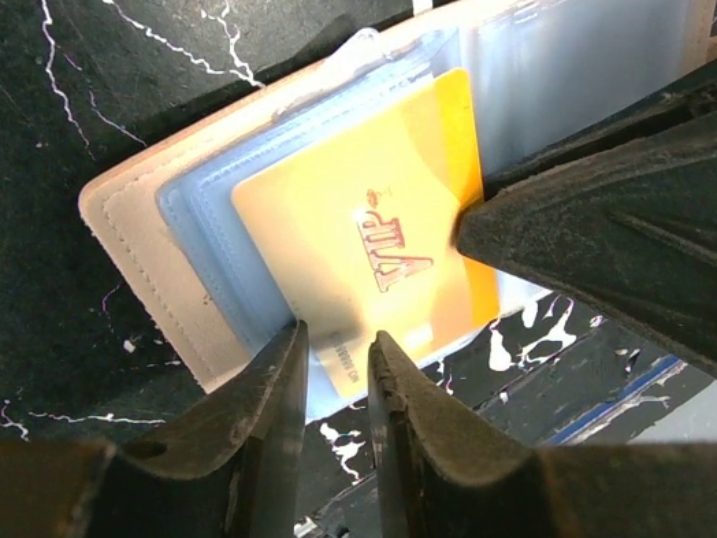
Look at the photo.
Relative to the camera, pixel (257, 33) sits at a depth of 4.3 in.
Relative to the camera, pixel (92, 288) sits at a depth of 4.8 in.
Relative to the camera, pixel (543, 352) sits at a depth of 9.1 in.
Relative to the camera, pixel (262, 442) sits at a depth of 3.1 in.
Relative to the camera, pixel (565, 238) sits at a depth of 5.2 in.
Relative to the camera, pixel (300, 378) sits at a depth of 5.4 in.
